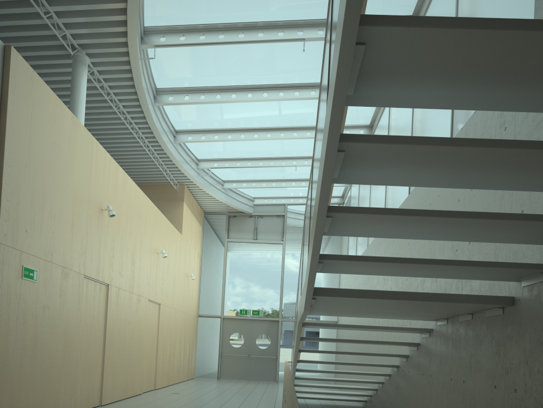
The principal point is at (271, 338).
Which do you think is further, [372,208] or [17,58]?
[17,58]

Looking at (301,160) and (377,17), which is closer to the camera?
(377,17)

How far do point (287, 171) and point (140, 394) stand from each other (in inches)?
299

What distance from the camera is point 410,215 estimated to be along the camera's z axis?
95.2 inches

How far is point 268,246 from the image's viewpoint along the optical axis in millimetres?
15342

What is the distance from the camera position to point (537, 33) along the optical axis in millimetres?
1461

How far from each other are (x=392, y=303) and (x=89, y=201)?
16.6 feet

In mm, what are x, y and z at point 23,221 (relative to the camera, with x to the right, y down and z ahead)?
(-2782, -1314, 5055)

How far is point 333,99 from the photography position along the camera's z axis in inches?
66.0

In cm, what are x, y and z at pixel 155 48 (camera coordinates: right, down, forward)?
(-178, -445, 691)

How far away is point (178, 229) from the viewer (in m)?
12.4

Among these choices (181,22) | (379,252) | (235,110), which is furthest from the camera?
(235,110)

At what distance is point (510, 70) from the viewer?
1655 millimetres

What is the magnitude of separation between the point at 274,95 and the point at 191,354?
827 centimetres

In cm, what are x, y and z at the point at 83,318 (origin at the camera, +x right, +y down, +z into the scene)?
(-281, -31, 674)

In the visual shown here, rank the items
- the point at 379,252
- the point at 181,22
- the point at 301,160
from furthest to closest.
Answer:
the point at 301,160
the point at 379,252
the point at 181,22

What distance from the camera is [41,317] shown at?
18.1ft

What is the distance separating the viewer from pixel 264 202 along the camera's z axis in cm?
1537

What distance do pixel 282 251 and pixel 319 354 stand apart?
12.2 ft

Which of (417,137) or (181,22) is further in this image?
(181,22)

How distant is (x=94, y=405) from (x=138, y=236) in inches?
137

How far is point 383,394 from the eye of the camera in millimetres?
7636

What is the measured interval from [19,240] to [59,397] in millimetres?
2163
